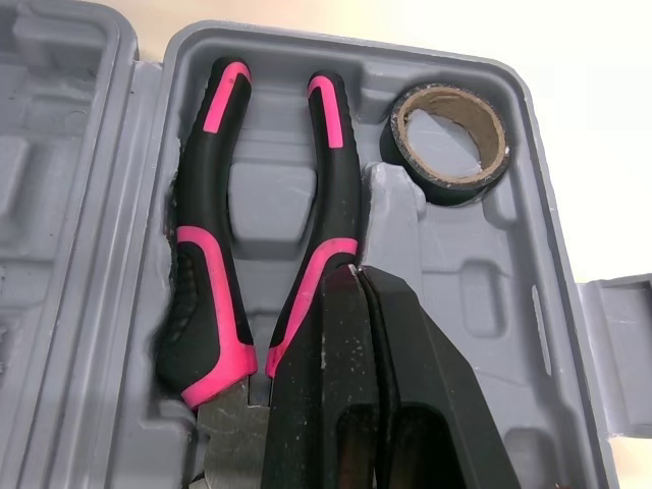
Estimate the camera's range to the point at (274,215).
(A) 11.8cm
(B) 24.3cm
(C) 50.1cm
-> A
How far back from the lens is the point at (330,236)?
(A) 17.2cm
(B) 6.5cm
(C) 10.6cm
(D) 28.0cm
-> C
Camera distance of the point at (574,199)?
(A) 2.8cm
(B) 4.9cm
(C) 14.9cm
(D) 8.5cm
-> C
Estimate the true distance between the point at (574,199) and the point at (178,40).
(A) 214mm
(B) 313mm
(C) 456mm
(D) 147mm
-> D
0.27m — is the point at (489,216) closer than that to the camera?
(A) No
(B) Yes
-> B
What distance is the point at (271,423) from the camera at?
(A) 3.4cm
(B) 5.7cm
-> B
